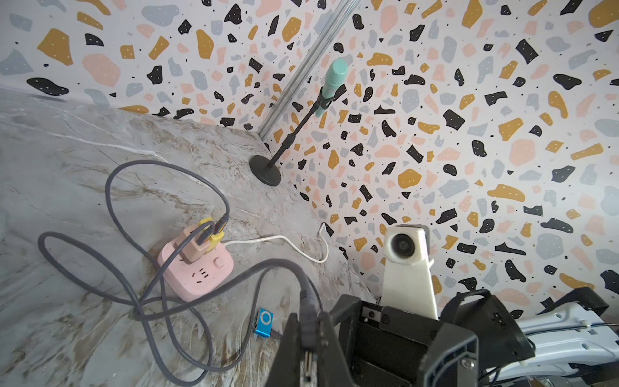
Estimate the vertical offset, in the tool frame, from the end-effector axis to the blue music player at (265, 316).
Move the gripper 26cm down.
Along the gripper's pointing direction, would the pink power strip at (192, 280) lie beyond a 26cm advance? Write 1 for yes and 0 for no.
0
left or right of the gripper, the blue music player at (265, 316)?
Should be left.
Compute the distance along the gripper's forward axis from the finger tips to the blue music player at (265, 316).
Approx. 20cm.
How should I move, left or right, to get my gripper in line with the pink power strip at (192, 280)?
Confirmed: left.
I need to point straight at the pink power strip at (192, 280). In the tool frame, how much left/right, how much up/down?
Move 17cm left and 16cm down.
